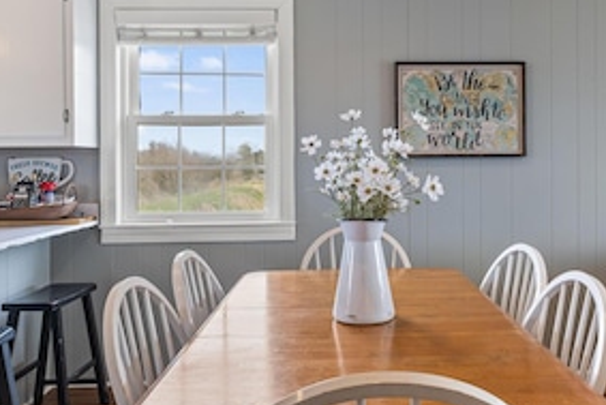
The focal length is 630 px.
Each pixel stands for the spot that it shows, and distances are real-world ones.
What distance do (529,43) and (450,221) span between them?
104cm

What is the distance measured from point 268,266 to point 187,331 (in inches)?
57.1

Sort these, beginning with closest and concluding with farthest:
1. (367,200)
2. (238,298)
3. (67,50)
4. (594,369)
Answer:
(594,369), (367,200), (238,298), (67,50)

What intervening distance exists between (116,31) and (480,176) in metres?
2.06

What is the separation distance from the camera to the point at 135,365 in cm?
162

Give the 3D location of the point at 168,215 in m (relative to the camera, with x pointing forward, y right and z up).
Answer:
(3.47, -0.70, -0.06)

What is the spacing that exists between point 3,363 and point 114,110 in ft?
4.88

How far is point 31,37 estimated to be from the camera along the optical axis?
10.2 feet

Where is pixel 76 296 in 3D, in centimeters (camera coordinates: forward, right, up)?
(294, -99, -41)

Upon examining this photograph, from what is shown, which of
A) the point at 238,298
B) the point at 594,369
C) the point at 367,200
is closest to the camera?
the point at 594,369

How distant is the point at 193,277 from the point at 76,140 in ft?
3.92

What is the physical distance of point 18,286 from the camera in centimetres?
313

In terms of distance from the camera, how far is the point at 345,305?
1.73 metres

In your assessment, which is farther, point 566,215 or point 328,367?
point 566,215

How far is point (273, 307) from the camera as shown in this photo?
1.95 meters

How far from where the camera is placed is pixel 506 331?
1.62 metres

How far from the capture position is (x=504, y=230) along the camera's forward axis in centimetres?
330

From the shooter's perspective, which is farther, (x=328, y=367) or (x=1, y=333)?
(x=1, y=333)

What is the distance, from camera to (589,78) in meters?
3.24

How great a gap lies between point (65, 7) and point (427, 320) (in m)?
2.36

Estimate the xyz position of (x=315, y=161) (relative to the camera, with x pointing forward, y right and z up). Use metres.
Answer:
(3.35, 0.08, 0.22)

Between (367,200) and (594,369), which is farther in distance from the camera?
(367,200)

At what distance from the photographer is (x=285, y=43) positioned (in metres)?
3.30
